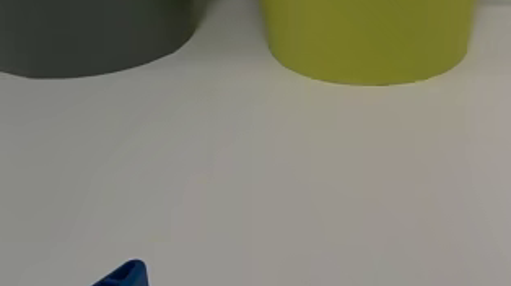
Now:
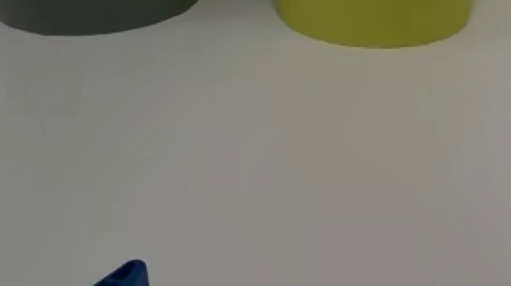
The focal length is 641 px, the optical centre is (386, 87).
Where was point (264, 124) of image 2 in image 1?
[257, 168]
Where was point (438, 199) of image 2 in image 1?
[438, 244]
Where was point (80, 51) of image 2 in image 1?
[69, 94]
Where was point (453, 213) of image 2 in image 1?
[454, 260]
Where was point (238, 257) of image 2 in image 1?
out of view
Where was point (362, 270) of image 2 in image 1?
out of view
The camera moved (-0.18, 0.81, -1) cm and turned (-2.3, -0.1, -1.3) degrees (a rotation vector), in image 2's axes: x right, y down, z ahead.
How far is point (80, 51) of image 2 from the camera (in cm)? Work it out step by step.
Same point in image 1: (69, 94)
Lens distortion: small
Corrected for the turn = (69, 94) rotated by (2.3, 0.1, 1.3) degrees = (70, 61)
Disparity in x = 70 - 80 = -10 px
Pixels from centre = 70 - 386 = -316 px
Depth = (focal length * move right - pixels from centre * move ahead) / disparity = (641 * (-0.18) - (-316) * (-1)) / (-10) = (-115.38 - 316) / (-10) = -431.38 / (-10) = 43.1 cm
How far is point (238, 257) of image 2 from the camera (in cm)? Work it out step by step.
Same point in image 1: out of view, so can't triangulate
Estimated depth ≈ 27.1 cm
